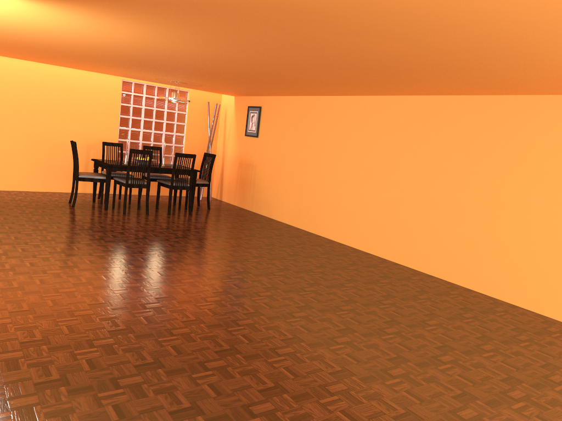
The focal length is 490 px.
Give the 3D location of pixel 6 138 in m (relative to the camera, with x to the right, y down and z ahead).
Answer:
(-3.65, -0.95, 6.47)

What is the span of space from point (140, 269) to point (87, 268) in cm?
38

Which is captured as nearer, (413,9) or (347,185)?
(413,9)

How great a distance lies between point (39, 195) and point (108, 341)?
15.4 ft

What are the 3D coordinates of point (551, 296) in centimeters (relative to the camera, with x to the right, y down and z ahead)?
(211, 67, 379)

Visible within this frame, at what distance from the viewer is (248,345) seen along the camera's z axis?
8.68 feet

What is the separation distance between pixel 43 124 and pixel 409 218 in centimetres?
506

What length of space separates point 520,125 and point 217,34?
8.52 ft

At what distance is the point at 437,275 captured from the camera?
4648 mm

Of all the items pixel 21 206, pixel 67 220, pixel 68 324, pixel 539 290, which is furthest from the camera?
pixel 21 206

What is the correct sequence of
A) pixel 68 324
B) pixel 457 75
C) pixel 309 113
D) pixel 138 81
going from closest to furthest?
pixel 68 324 → pixel 457 75 → pixel 309 113 → pixel 138 81

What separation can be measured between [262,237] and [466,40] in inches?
138

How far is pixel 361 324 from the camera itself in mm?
3167

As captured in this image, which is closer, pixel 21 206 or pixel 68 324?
pixel 68 324

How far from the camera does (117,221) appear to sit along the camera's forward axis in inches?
215

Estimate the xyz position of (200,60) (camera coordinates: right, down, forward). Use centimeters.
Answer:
(-70, -130, 421)

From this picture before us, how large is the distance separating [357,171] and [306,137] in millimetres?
1060

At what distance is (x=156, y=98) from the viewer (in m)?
7.54

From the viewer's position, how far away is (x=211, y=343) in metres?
2.61

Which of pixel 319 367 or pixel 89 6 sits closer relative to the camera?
pixel 319 367

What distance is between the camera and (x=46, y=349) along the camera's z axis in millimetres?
2327

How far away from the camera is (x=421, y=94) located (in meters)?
4.75

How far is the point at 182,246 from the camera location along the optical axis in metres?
4.67
